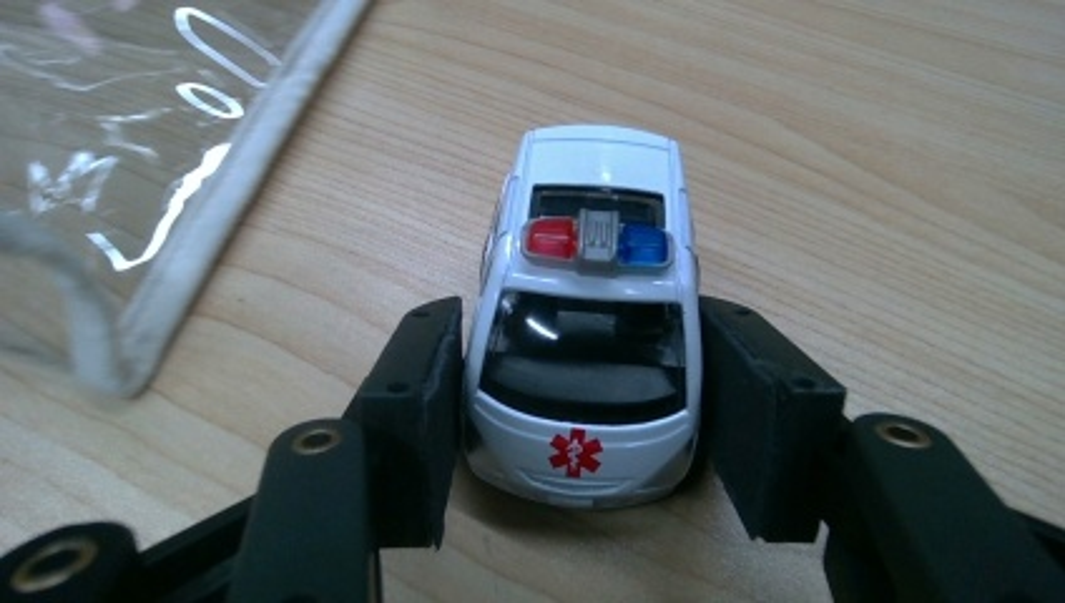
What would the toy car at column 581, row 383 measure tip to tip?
0.063 meters
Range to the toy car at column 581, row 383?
0.079 meters
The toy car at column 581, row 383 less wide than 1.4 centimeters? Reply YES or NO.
NO
